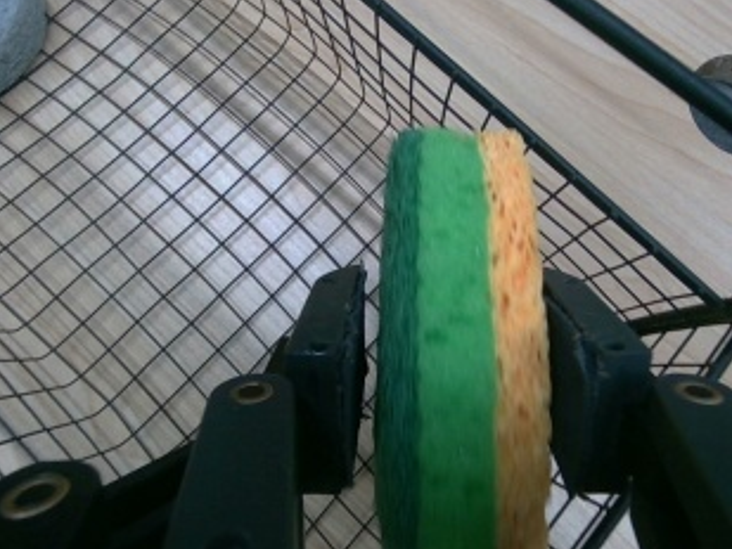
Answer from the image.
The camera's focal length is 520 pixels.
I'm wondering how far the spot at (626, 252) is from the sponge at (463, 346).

0.146 m

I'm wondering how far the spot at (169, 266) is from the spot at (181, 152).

0.044 m

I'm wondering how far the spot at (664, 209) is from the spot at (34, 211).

0.235 m

